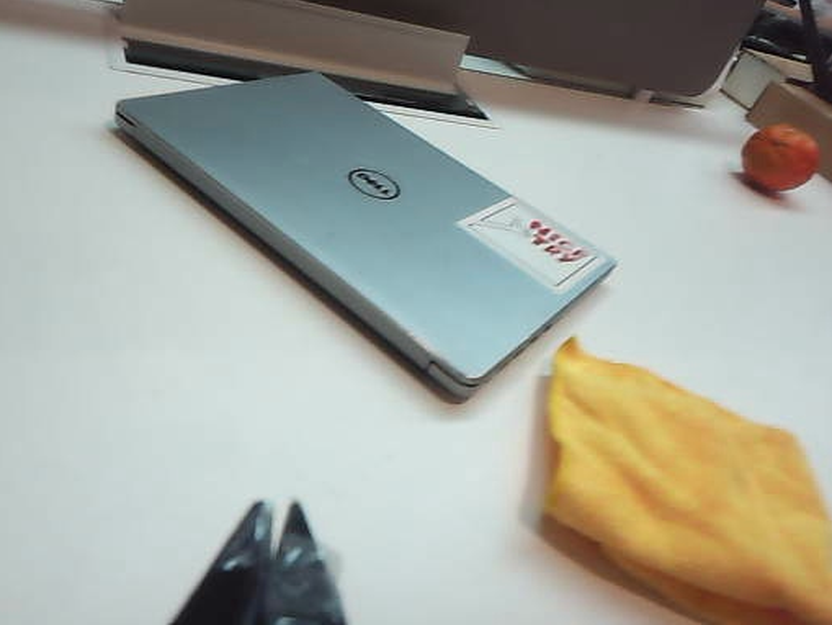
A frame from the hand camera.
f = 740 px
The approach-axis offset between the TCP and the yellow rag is 218 mm.
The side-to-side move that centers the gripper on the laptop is 8 mm right.
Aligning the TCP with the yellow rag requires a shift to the right.
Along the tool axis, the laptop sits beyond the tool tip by 395 mm.
